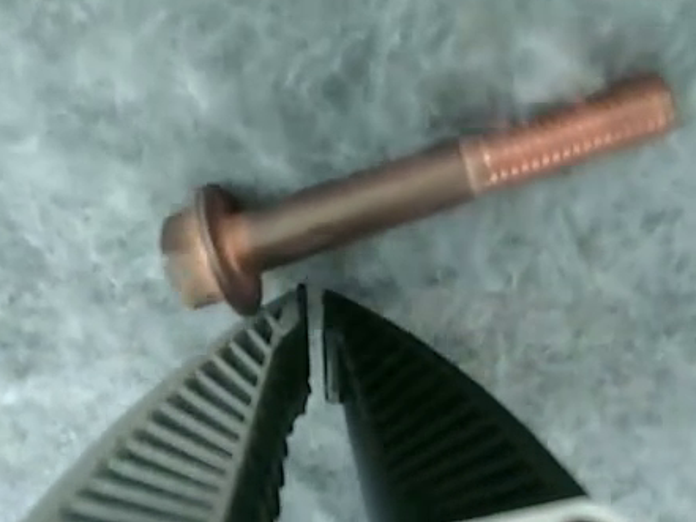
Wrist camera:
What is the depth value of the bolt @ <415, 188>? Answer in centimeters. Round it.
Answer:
11 cm from the camera.
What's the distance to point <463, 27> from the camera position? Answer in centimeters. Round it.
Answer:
Around 10 cm.
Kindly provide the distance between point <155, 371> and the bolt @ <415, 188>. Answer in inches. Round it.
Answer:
That's roughly 3 in.
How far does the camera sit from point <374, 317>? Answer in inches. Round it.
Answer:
Somewhere near 5 in.
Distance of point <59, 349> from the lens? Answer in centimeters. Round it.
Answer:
Looks like 14 cm.
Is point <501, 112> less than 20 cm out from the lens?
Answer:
Yes
